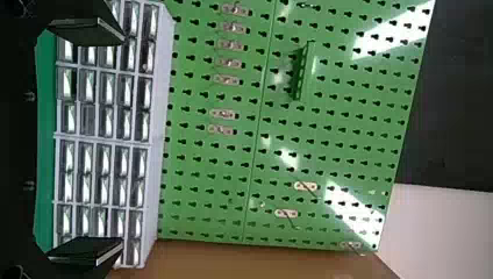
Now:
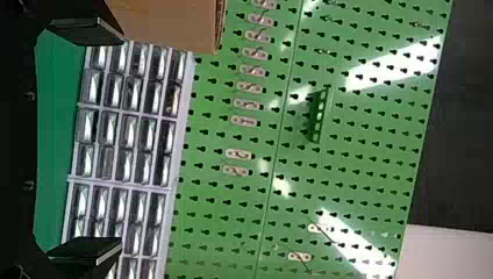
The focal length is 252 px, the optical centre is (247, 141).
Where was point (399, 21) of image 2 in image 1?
out of view
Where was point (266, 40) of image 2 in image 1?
out of view
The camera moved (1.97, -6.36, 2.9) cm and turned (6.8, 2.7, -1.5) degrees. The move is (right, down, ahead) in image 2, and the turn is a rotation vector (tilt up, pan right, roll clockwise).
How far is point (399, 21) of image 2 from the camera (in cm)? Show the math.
Same point in image 1: out of view, so can't triangulate
Estimated depth ~ 78.9 cm
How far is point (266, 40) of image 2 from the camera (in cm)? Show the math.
Same point in image 1: out of view, so can't triangulate
Estimated depth ~ 73.9 cm
